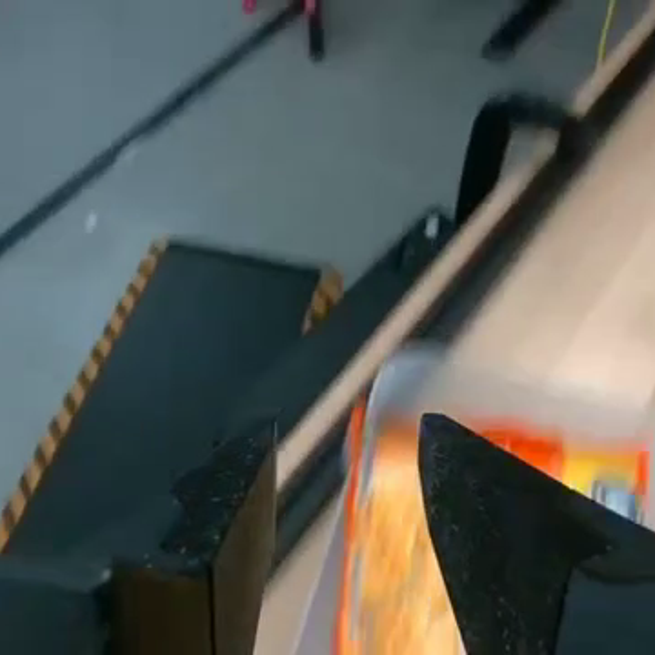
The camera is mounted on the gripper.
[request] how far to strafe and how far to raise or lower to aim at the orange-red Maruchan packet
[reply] 2.4 cm right, then 9.7 cm down.
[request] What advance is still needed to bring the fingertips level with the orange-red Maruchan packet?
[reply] Roughly 5.1 cm.
